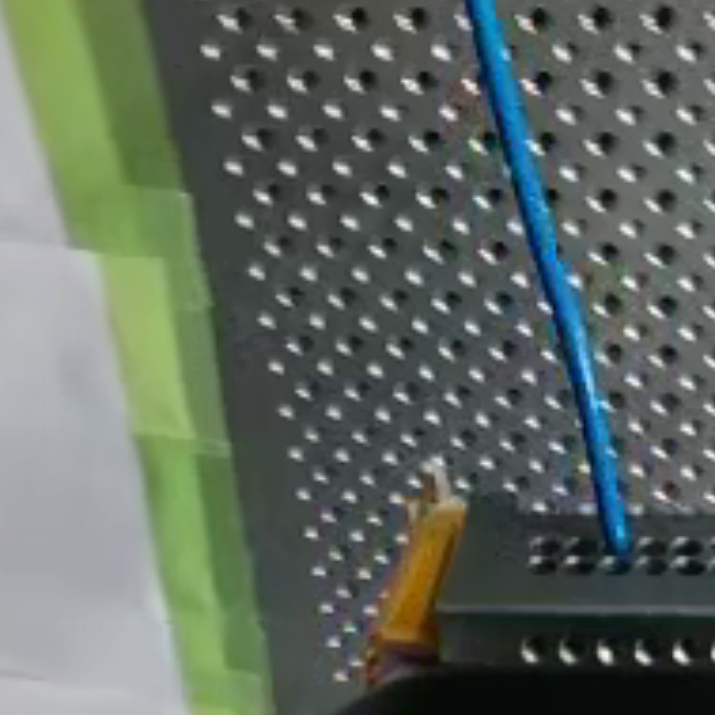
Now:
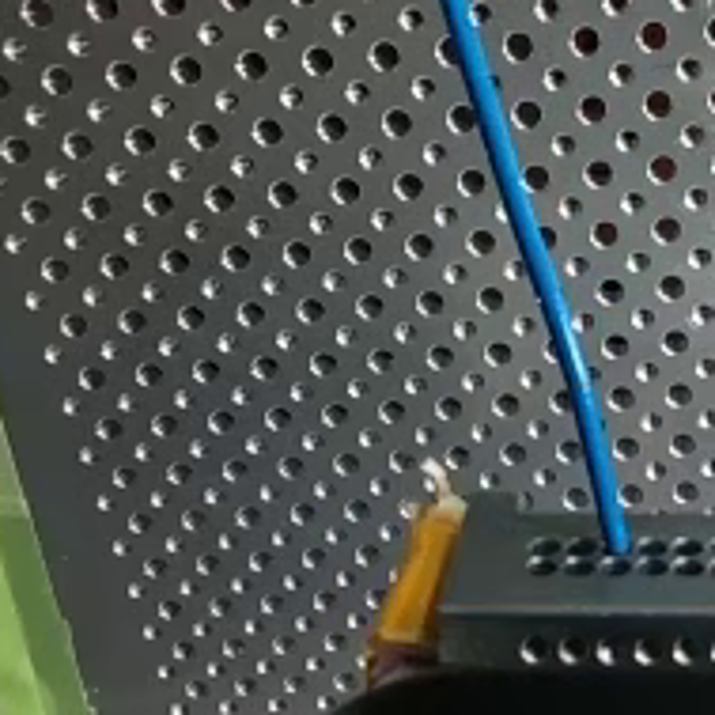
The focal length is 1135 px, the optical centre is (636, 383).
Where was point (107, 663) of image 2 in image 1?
[278, 592]
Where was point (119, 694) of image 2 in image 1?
[285, 620]
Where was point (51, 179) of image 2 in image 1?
[284, 166]
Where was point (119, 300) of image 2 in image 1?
[332, 278]
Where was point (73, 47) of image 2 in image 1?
[315, 51]
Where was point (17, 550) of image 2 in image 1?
[215, 487]
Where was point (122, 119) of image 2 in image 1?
[352, 118]
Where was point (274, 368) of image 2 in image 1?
[459, 350]
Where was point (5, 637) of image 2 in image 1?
[196, 562]
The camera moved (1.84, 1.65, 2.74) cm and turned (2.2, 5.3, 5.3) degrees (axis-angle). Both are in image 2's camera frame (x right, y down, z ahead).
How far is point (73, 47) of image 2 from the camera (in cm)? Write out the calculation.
Same point in image 1: (315, 51)
Lens distortion: small
With the camera's turn undone = (315, 51) rotated by (-2.2, -5.3, -5.3) degrees = (174, 124)
Parallax in x = 174 - 73 = 101 px
Pixels from centre = 174 - 636 = -462 px
Depth = (focal length * move right - pixels from centre * move ahead) / parallax = (1135 * 1.84 - (-462) * 2.74) / 101 = (2088.4 - (-1265.88)) / 101 = 3354.28 / 101 = 33.2 cm
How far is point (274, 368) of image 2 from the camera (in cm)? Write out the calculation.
Same point in image 1: (459, 350)
Lens distortion: small
With the camera's turn undone = (459, 350) rotated by (-2.2, -5.3, -5.3) degrees = (349, 415)
Parallax in x = 349 - 274 = 75 px
Pixels from centre = 349 - 636 = -287 px
Depth = (focal length * move right - pixels from centre * move ahead) / parallax = (1135 * 1.84 - (-287) * 2.74) / 75 = (2088.4 - (-786.38)) / 75 = 2874.78 / 75 = 38.3 cm
